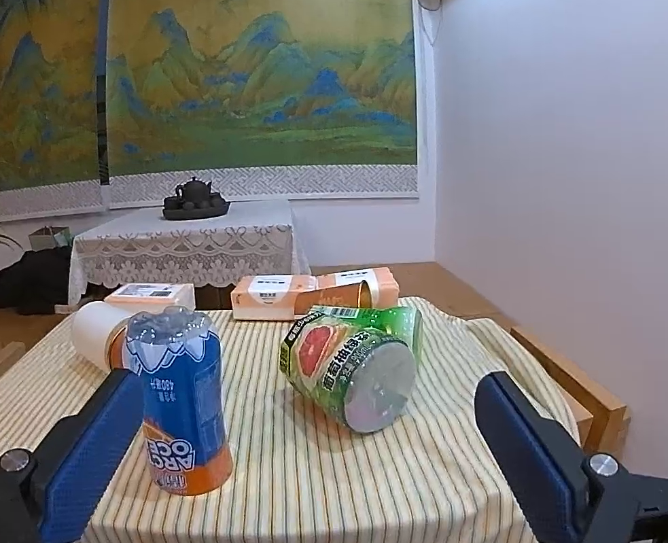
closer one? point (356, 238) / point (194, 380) Point (194, 380)
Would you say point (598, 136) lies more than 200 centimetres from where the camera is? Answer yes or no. No
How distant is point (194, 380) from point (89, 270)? ~118.1 centimetres
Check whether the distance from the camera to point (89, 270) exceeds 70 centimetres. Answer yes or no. Yes
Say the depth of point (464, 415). ~34.7 centimetres
